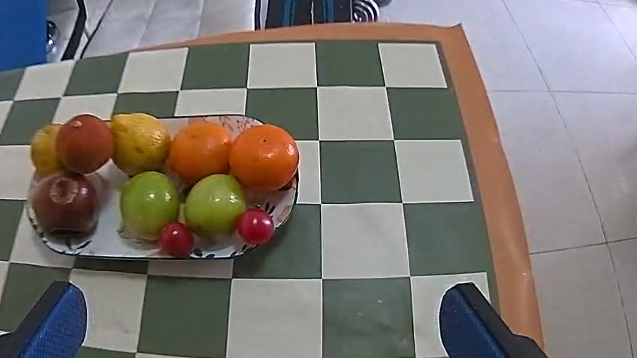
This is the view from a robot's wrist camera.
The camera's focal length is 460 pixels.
Q: Of the yellow lemon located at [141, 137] or the large orange located at [262, 151], which would a left-moving sweep hit last?
[A] the yellow lemon
[B] the large orange
A: [A]
Q: If I poke the left side of the yellow lemon, as seen in the image, does it move closer to the large orange located at [262, 151]?
[A] yes
[B] no
A: [A]
